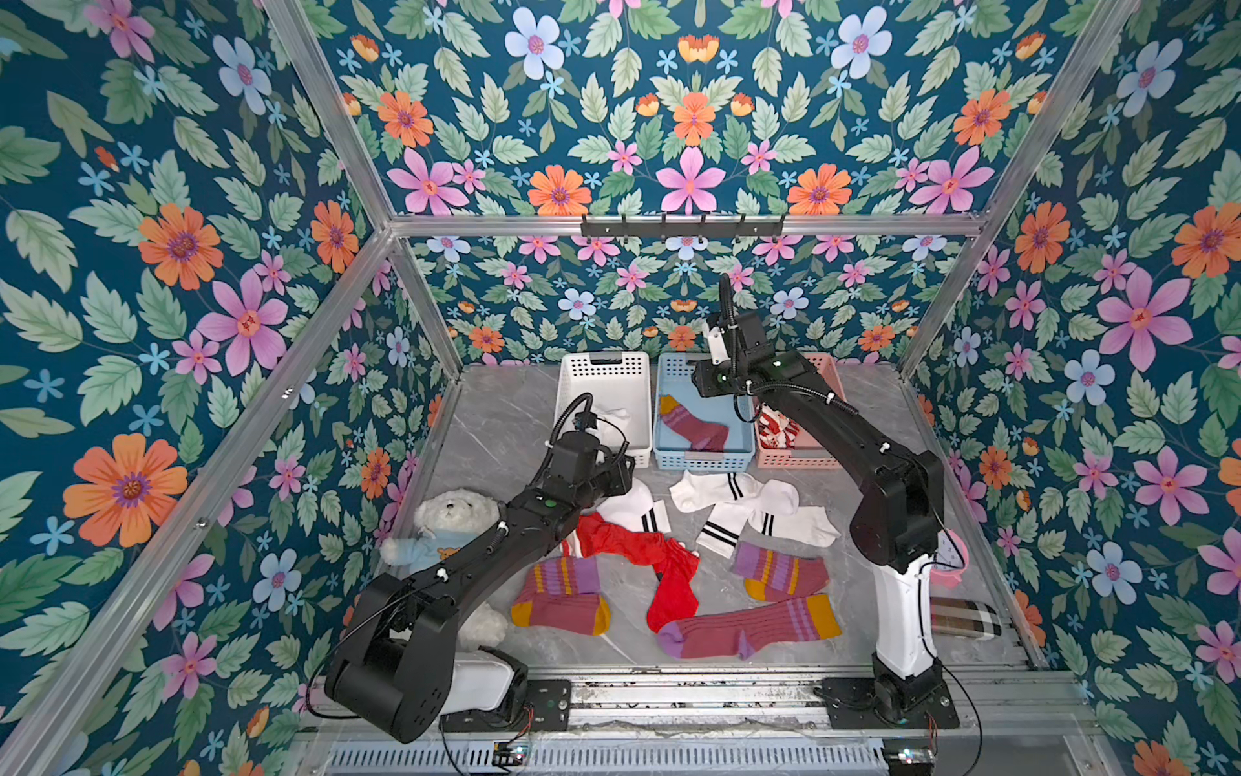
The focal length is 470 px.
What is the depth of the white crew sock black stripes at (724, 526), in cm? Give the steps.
True span ≈ 11.1 cm
Edges: (712, 551), (736, 502)
Span in pixels = √((736 - 712)² + (551 - 502)²) = 55 px
Depth = focal length · true span / span in pixels = 470 · 11.1 / 55 = 94.9 cm
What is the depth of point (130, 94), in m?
0.514
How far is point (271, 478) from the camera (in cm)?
70.2
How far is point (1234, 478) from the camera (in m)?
0.571
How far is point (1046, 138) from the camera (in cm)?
81.1
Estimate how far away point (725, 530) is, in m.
0.942
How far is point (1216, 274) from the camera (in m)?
0.576
